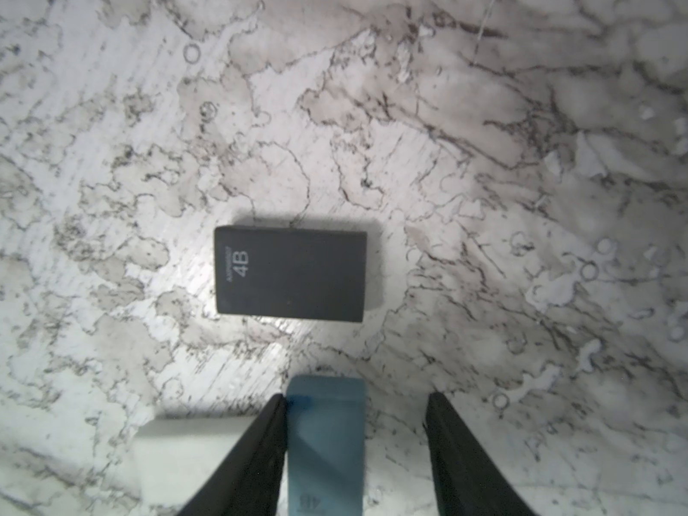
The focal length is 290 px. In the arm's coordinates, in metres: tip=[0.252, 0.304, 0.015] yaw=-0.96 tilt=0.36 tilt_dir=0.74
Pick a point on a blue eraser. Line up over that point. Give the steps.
Blue eraser: pixel (327, 437)
Where the gripper would land: (360, 415)
Error right in the image ≈ -0.010 m
Error up in the image ≈ -0.002 m
Image right, in the arm's axes = (cos(yaw), sin(yaw)) = (cos(-0.96), sin(-0.96)) = (0.574, -0.819)
Image up, in the arm's axes = (-sin(yaw), cos(yaw)) = (0.819, 0.574)
Move = error right × image right + error up × image up = -0.010 × (0.574, -0.819) + (-0.002) × (0.819, 0.574) = (-0.007, 0.007) m
Target = tip + move = (0.252, 0.304) + (-0.007, 0.007) = (0.245, 0.311) m
Distance to move = √((-0.007)² + 0.007²) = 0.010 m
Lined up already (within 0.02 m)? 0.010 < 0.02, so yes
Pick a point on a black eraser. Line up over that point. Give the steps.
Black eraser: pixel (290, 273)
Where the gripper would land: (360, 415)
Error right in the image ≈ -0.021 m
Error up in the image ≈ 0.044 m
Image right, in the arm's axes = (cos(yaw), sin(yaw)) = (cos(-0.96), sin(-0.96)) = (0.574, -0.819)
Image up, in the arm's axes = (-sin(yaw), cos(yaw)) = (0.819, 0.574)
Move = error right × image right + error up × image up = -0.021 × (0.574, -0.819) + 0.044 × (0.819, 0.574) = (0.024, 0.042) m
Target = tip + move = (0.252, 0.304) + (0.024, 0.042) = (0.276, 0.346) m
Distance to move = √(0.024² + 0.042²) = 0.048 m
Lined up already (within 0.02 m)? 0.048 ≥ 0.02, so no
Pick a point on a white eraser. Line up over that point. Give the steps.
White eraser: pixel (188, 451)
Where the gripper would land: (360, 415)
Error right in the image ≈ -0.058 m
Error up in the image ≈ -0.014 m
Image right, in the arm's axes = (cos(yaw), sin(yaw)) = (cos(-0.96), sin(-0.96)) = (0.574, -0.819)
Image up, in the arm's axes = (-sin(yaw), cos(yaw)) = (0.819, 0.574)
Move = error right × image right + error up × image up = -0.058 × (0.574, -0.819) + (-0.014) × (0.819, 0.574) = (-0.045, 0.039) m
Target = tip + move = (0.252, 0.304) + (-0.045, 0.039) = (0.207, 0.343) m
Distance to move = √((-0.045)² + 0.039²) = 0.060 m
Lined up already (within 0.02 m)? 0.060 ≥ 0.02, so no
